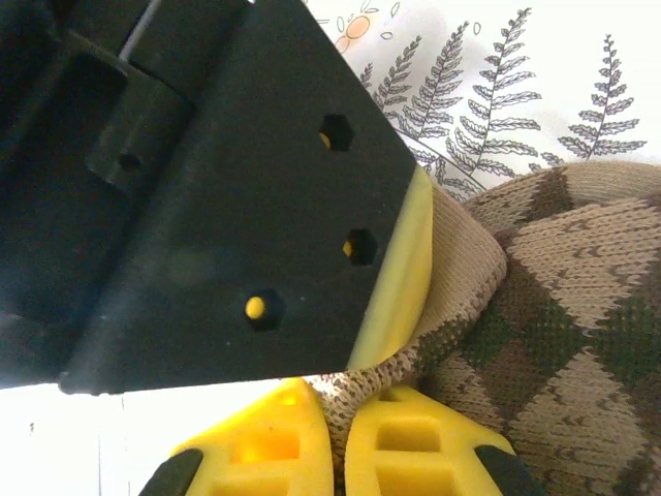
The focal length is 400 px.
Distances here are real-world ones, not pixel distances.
Going straight from pixel (579, 240) to pixel (152, 341) covers 8.2 cm.
Between pixel (152, 341) and pixel (324, 382), the one closer to the camera is pixel (152, 341).
Pixel (561, 437) lies at roughly 8.0 cm from the camera.
Of pixel (607, 38) and pixel (579, 240), the one farther from the camera is pixel (607, 38).
The distance from the camera to pixel (452, 252) is 9.3 cm.
